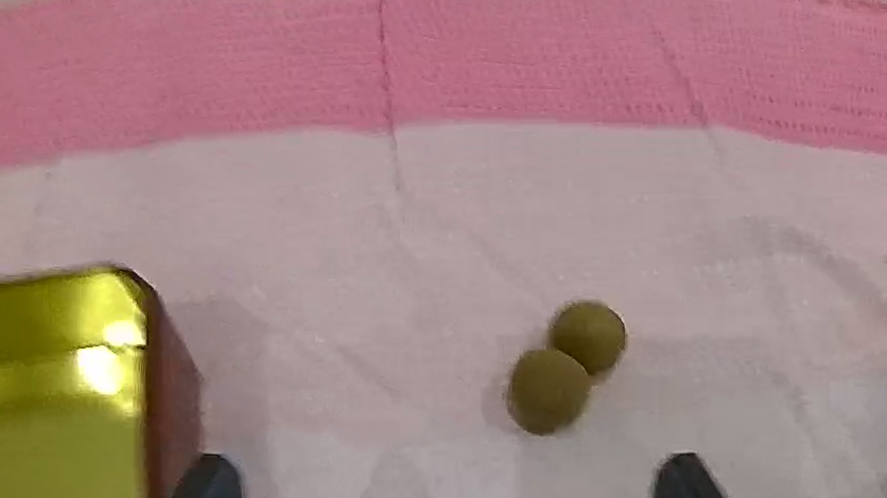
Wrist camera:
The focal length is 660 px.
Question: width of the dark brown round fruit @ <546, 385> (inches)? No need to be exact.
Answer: 1 inch

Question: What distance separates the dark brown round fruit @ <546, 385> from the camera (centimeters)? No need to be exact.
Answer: 19 centimeters

